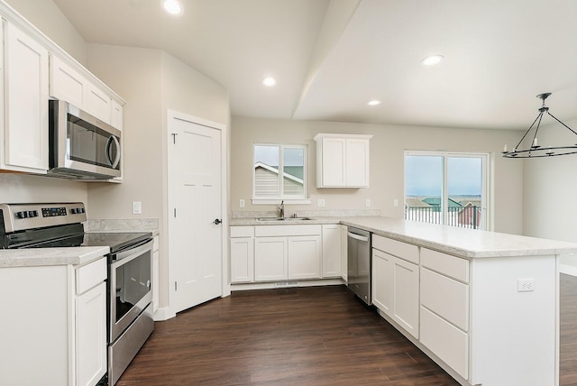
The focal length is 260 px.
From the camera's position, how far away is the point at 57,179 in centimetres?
211

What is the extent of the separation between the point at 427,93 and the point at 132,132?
3.24 m

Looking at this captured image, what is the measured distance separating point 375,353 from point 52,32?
3.61m

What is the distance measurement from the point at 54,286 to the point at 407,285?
2.33 metres

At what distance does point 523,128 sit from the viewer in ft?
15.2

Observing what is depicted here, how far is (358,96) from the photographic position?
10.2 feet

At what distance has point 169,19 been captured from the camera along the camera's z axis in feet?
7.30

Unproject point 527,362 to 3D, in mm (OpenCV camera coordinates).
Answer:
(1455, 1028, 1581)

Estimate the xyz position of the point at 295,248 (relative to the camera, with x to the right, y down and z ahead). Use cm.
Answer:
(9, 74, 349)

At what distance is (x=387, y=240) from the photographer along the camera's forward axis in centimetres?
244

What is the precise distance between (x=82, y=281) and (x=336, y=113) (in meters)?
3.44

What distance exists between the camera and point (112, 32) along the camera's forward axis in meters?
2.39

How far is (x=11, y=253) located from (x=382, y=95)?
3441mm

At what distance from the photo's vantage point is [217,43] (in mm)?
2514

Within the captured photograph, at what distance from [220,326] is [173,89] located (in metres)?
2.43

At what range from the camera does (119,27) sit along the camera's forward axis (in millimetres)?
2318

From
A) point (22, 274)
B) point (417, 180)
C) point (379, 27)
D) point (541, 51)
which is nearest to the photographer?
point (22, 274)

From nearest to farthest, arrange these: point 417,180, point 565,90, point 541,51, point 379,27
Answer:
1. point 379,27
2. point 541,51
3. point 565,90
4. point 417,180

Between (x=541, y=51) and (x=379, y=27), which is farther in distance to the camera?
(x=541, y=51)

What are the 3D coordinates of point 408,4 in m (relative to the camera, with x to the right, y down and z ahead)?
(0.73, -1.14, 1.58)

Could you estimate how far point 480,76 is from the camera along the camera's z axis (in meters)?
2.57

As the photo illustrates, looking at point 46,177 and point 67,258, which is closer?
point 67,258

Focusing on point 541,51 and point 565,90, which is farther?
point 565,90
